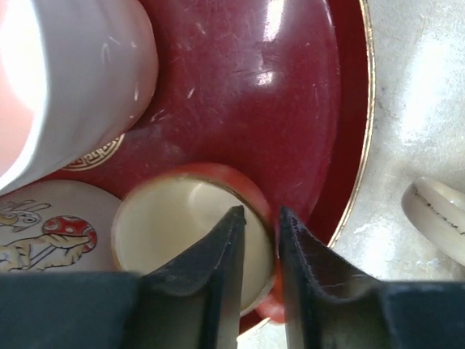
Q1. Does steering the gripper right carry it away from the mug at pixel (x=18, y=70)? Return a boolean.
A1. true

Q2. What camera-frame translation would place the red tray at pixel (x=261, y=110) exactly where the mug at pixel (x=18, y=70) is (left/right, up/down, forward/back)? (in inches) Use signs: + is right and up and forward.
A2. -4.6, 0.7, -0.3

